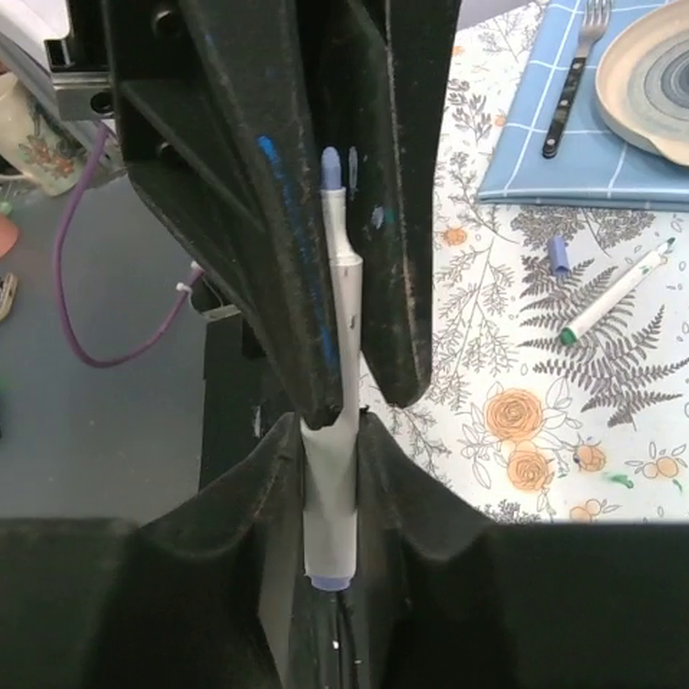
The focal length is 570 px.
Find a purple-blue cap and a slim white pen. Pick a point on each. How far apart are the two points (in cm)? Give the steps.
Purple-blue cap: pixel (559, 261), depth ≈ 42.8 cm
Slim white pen: pixel (655, 259), depth ≈ 40.1 cm
Difference across the image ≈ 5.9 cm
Depth difference = 42.8 - 40.1 = 2.7 cm
Total distance = √(difference across the image² + depth difference²) = √(5.9² + 2.7²) = 6.5 cm
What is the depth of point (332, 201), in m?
0.11
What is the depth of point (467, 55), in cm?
60.2
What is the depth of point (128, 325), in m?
0.60
